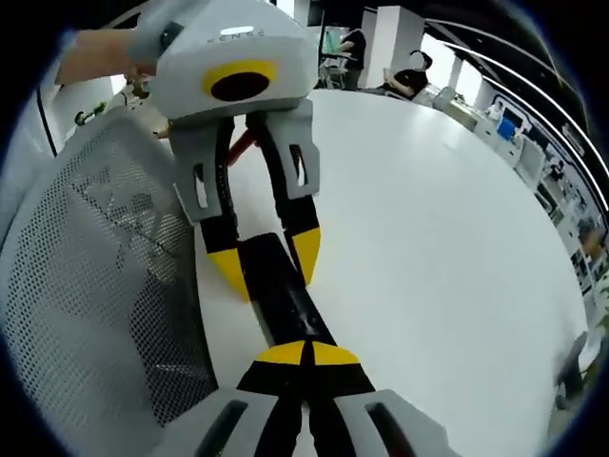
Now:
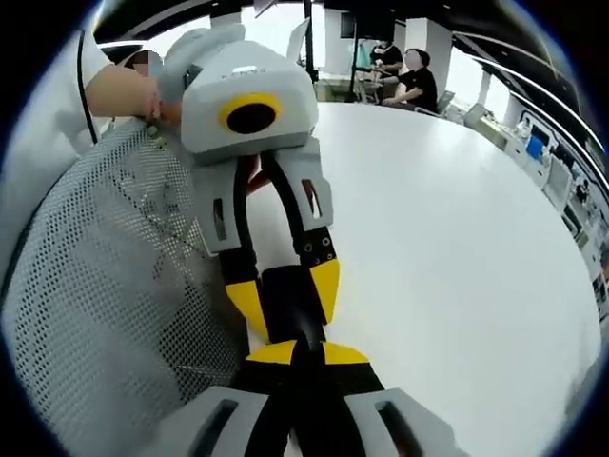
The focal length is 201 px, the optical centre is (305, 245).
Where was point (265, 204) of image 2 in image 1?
hidden
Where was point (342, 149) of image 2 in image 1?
hidden
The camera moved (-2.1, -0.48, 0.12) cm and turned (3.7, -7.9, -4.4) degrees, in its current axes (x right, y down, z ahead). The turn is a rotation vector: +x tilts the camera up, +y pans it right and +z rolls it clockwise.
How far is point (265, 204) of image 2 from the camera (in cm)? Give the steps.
Same point in image 1: hidden, so can't triangulate
Depth: about 23.0 cm
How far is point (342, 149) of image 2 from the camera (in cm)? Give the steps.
Same point in image 1: hidden, so can't triangulate
Depth: about 32.2 cm
